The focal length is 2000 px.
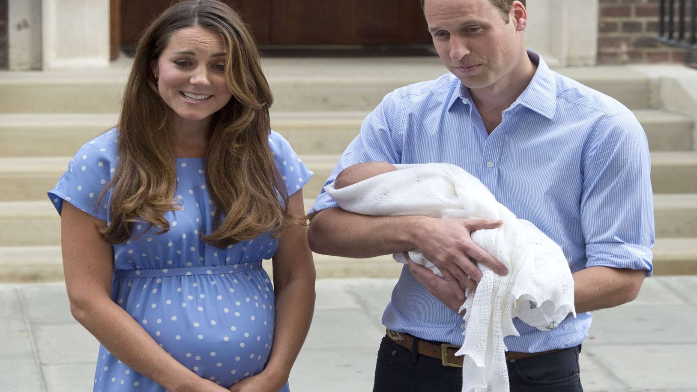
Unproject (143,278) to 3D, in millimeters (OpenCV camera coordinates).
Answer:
(-512, 206, 4989)

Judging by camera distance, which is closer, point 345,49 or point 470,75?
point 470,75

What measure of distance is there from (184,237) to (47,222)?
752cm

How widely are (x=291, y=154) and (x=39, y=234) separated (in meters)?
7.11

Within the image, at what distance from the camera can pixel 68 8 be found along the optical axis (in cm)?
1524

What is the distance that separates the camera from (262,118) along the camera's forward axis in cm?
516

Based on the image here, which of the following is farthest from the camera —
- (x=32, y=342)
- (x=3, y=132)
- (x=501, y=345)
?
(x=3, y=132)

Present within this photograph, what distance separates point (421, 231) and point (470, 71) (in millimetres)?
380

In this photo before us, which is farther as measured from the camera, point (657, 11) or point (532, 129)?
point (657, 11)

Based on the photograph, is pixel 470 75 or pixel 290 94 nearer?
pixel 470 75

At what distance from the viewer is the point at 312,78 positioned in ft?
49.9

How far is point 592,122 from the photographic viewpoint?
461 centimetres

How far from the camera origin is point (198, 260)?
5.01m

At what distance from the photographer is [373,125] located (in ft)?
16.7

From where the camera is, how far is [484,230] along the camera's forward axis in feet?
14.5

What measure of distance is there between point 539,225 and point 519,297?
376mm

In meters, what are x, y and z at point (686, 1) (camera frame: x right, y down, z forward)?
(2.85, -1.63, 16.77)

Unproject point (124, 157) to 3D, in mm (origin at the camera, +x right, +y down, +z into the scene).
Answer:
(-546, -95, 4876)

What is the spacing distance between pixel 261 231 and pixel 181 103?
1.21ft

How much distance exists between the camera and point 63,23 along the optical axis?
50.1 ft

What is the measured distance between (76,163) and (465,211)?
959 millimetres

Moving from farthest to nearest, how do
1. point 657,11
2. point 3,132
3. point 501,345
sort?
point 657,11, point 3,132, point 501,345

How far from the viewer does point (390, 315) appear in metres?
5.09
